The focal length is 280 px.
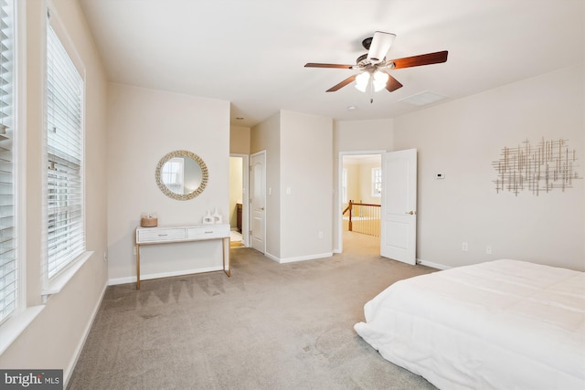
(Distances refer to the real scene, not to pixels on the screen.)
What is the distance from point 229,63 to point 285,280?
2811 millimetres

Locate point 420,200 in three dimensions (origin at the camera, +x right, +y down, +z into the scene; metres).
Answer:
(2.21, 0.09, 4.88)

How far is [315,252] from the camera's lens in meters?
5.17

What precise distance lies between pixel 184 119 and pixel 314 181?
2.41 metres

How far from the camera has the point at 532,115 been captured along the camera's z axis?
3457 millimetres

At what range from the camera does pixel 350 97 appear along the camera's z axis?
4.14 m

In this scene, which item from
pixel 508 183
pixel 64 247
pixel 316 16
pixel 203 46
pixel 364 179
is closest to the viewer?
pixel 64 247

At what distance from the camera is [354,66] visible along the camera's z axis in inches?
99.3

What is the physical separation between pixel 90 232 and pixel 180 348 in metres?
1.35

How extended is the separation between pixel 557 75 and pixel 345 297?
11.6 ft

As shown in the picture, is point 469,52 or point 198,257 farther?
point 198,257

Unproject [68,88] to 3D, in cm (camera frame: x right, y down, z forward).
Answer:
(-155, -74, 195)

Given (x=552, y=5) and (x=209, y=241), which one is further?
(x=209, y=241)

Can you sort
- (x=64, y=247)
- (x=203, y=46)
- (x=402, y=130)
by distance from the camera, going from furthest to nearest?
(x=402, y=130)
(x=203, y=46)
(x=64, y=247)

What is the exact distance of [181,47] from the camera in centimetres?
275

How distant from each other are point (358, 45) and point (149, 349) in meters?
3.20

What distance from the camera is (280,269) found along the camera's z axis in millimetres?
4422

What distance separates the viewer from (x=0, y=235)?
106 cm

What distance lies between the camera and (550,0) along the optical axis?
6.79 ft

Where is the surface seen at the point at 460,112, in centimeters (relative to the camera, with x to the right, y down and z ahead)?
(250, -123, 420)

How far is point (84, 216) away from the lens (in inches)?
91.5

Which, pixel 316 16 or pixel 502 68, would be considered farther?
pixel 502 68

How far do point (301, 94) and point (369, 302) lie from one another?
2.91 meters
